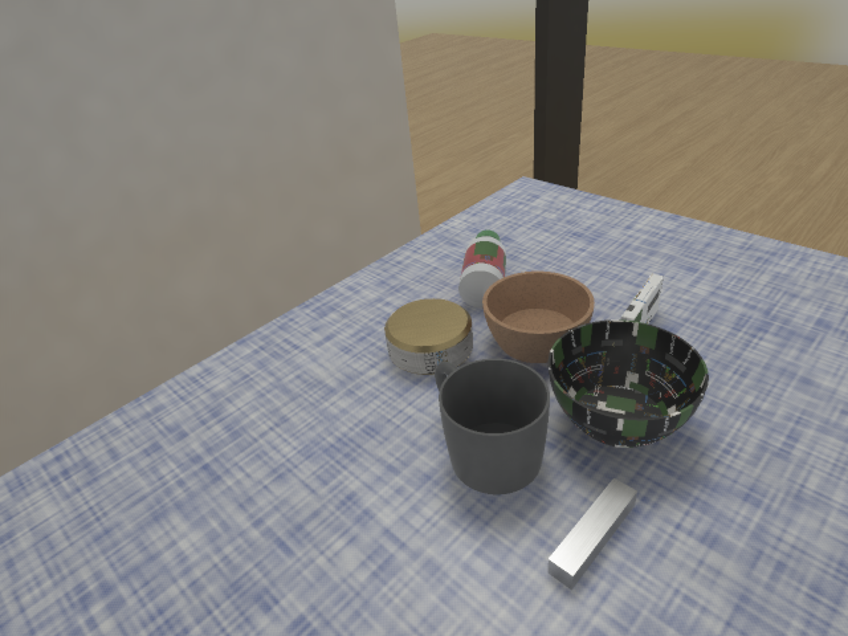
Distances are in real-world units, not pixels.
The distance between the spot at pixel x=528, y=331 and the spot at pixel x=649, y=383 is 4 inches.
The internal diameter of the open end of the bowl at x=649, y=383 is 4 inches.
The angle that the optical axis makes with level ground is 36 deg.
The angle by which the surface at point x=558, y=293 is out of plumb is 15 deg.
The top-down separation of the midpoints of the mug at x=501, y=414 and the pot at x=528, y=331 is 6 inches.
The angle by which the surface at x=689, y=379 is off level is 72 deg.
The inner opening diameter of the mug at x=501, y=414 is 3 inches.
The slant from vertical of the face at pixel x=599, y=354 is 25 deg.
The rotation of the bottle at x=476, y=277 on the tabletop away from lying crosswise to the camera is 81 deg.
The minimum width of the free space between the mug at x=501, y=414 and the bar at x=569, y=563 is 2 inches.
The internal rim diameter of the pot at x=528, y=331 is 4 inches.
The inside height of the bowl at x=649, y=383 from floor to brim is 2 inches.
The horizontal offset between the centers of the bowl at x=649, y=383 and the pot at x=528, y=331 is 5 inches.
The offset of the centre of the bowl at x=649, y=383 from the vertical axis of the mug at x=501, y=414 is 4 inches.
